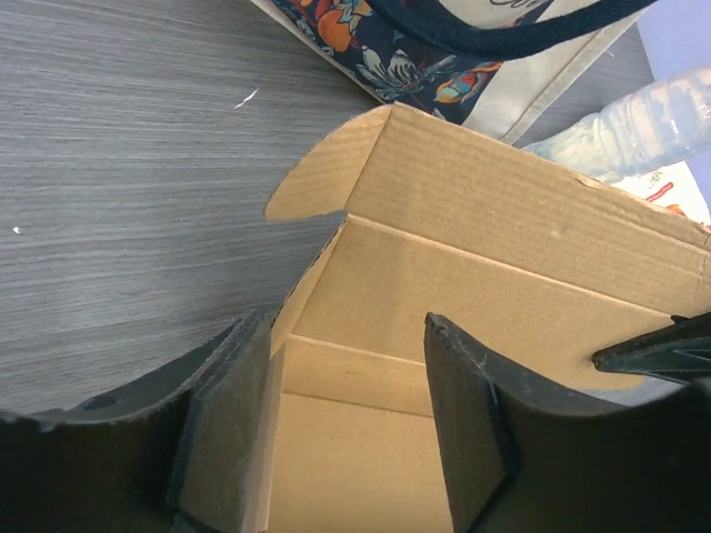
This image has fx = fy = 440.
1. If the camera rolled a half turn around its lens axis, which side of the image would the bottle at pixel (650, 130) be on, right or left?
Left.
2. Suppose two copies of the box at pixel (553, 265) slid sideways at the same speed in opposite directions. Which way, left or right, is the one that exits the photo last going?
Left.
